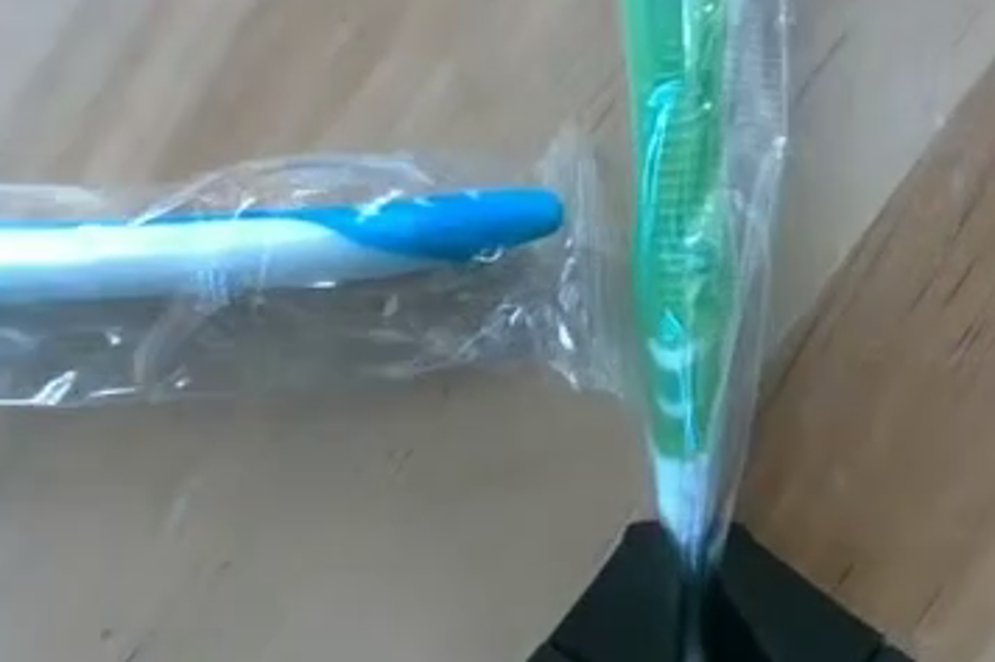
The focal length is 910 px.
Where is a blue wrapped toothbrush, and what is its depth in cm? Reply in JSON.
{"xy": [118, 244], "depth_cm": 8.1}
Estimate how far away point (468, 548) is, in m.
0.088
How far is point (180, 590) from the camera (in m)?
0.089
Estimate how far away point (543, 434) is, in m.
0.088
